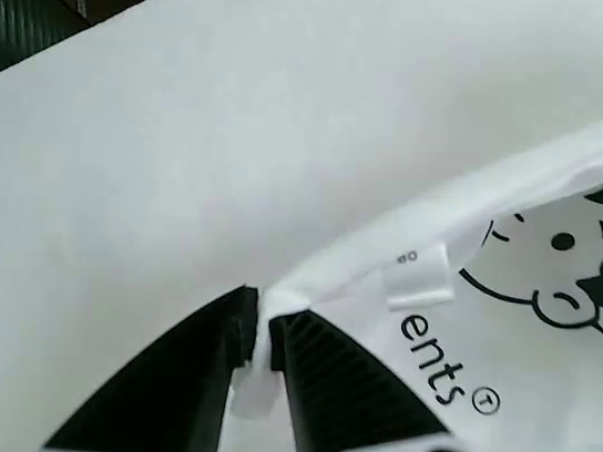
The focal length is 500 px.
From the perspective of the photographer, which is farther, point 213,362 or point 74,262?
point 74,262

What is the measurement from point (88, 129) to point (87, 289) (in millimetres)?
116

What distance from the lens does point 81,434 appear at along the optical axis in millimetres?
64

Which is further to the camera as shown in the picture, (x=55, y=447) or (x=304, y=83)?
(x=304, y=83)

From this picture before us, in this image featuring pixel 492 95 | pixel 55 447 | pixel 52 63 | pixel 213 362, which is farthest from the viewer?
pixel 52 63

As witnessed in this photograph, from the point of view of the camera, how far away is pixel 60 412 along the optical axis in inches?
11.88

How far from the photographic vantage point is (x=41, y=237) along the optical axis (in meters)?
0.34

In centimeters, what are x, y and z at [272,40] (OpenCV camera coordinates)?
(-1.9, -12.1, 32.9)

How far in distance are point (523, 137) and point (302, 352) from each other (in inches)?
8.87

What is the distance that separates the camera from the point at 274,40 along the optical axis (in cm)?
32.8

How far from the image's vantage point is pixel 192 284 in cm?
29.9

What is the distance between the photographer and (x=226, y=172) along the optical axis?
0.31m

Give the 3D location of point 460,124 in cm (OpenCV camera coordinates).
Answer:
(8.7, -5.6, 27.9)

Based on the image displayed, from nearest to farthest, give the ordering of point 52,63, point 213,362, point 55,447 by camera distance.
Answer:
1. point 55,447
2. point 213,362
3. point 52,63

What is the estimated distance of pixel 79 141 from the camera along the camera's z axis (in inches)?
13.91

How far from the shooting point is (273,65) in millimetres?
323

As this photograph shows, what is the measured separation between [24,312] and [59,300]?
0.03 m

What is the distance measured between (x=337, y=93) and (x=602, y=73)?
0.14 metres

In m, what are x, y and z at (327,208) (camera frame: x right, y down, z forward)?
(0.015, -0.010, 0.287)

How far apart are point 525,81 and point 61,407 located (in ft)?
1.08

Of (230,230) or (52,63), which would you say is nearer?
(230,230)

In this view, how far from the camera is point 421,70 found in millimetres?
294
